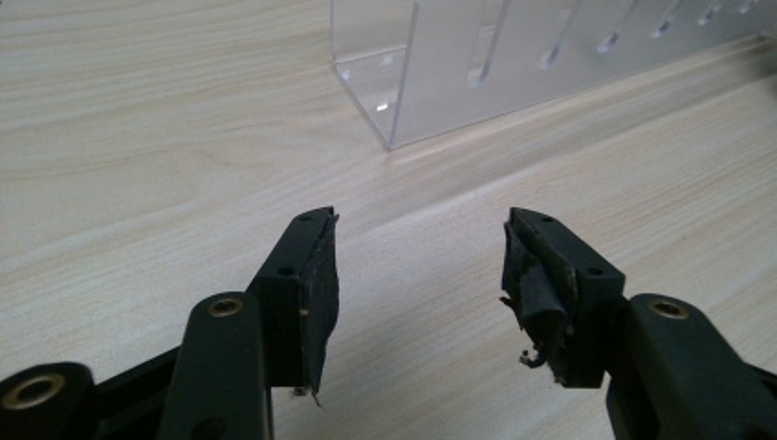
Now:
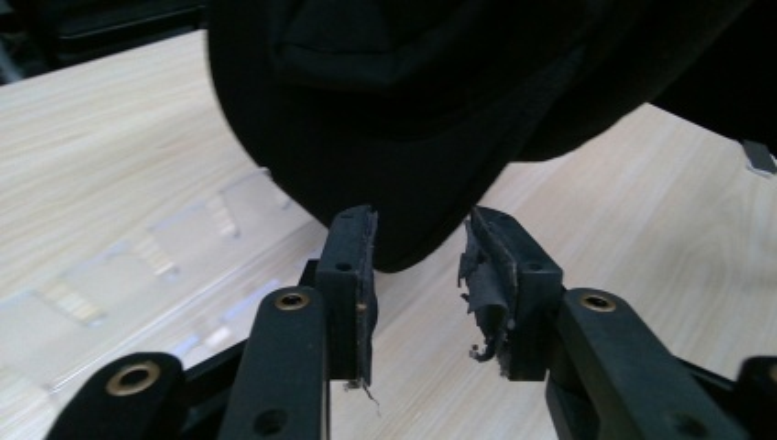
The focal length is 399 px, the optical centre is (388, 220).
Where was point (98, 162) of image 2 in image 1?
out of view
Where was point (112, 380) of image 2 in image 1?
on the gripper
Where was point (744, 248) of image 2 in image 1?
out of view
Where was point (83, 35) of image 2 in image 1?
out of view
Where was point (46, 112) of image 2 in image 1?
out of view
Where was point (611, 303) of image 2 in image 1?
on the gripper
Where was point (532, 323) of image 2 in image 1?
on the gripper
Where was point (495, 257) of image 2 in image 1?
on the gripper
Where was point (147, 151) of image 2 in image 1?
out of view
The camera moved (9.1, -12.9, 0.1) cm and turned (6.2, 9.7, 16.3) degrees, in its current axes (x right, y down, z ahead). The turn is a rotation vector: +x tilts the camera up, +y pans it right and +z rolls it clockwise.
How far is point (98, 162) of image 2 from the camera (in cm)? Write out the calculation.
Same point in image 1: out of view, so can't triangulate
Estimated depth ≈ 31.6 cm
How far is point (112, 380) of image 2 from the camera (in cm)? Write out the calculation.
Same point in image 1: it moves with the camera, so can't triangulate
Estimated depth ≈ 5.6 cm
